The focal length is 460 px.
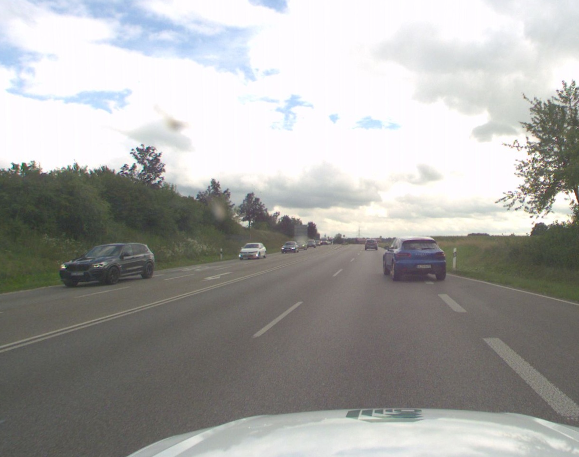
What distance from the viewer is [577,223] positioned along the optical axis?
1799cm

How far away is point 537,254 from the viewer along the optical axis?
60.3ft

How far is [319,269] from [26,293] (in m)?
11.5

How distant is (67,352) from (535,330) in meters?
7.09

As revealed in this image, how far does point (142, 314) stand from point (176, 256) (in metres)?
30.1

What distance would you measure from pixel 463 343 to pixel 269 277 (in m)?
14.6

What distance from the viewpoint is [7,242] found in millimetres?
25982

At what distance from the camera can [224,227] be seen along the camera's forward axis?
208ft

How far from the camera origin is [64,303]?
46.3ft

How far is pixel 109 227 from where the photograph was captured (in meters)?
36.5

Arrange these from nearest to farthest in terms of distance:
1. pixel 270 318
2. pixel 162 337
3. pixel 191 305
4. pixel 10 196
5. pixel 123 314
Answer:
1. pixel 162 337
2. pixel 270 318
3. pixel 123 314
4. pixel 191 305
5. pixel 10 196

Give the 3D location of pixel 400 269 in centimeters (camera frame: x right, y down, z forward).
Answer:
(385, 136, 1518)

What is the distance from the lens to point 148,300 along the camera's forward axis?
1356 centimetres

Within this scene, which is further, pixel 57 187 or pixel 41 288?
pixel 57 187

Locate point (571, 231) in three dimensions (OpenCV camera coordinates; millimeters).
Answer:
(11875, 135, 17554)

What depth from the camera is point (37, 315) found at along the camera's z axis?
39.5 feet

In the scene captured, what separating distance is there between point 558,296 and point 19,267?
23582mm

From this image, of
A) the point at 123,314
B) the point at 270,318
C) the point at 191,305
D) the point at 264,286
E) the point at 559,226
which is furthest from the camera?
the point at 559,226

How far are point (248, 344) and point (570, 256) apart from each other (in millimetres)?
14836

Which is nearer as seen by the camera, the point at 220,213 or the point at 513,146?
the point at 513,146

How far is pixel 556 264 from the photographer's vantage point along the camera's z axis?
16.9 m

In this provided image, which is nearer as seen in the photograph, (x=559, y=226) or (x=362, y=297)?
(x=362, y=297)

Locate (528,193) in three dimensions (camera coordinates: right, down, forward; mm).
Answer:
(12319, -1775, 21925)
